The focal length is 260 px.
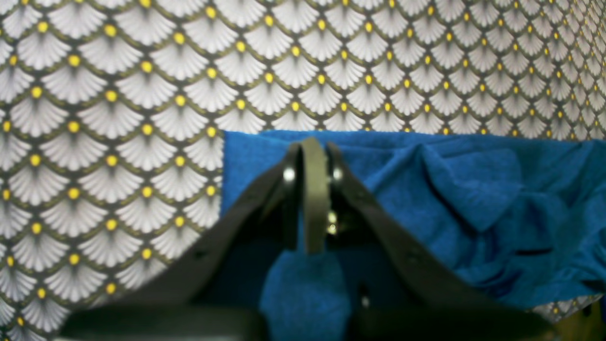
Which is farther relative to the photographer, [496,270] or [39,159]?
[496,270]

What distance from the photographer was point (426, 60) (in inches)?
7.92

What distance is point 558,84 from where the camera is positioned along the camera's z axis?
23.6cm

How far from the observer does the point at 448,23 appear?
20.4 centimetres

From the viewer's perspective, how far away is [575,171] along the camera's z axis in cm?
24.2

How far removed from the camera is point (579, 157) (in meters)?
0.246

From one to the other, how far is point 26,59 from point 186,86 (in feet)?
0.275

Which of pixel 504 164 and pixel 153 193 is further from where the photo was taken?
pixel 504 164

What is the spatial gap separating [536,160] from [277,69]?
0.805 feet

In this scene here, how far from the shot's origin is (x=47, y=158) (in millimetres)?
143

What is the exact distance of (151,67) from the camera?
15.4 centimetres

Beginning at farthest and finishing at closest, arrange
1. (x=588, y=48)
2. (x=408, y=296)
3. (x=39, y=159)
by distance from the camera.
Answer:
(x=588, y=48) → (x=39, y=159) → (x=408, y=296)

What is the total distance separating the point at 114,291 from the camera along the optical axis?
154 millimetres

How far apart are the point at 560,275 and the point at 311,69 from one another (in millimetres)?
286

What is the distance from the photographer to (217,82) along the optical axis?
163 millimetres

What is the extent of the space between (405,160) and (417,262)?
13.4 centimetres

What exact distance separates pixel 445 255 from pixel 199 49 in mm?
226

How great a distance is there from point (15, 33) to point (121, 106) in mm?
65

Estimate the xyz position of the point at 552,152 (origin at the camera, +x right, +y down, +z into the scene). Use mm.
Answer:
(230, -19, 237)

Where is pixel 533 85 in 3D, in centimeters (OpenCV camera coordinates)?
(20.4, -7.9, 22.9)

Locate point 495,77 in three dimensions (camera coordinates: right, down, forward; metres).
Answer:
(0.162, -0.082, 0.220)

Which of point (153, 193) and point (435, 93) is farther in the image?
point (435, 93)

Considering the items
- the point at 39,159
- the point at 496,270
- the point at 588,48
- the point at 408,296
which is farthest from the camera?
the point at 588,48
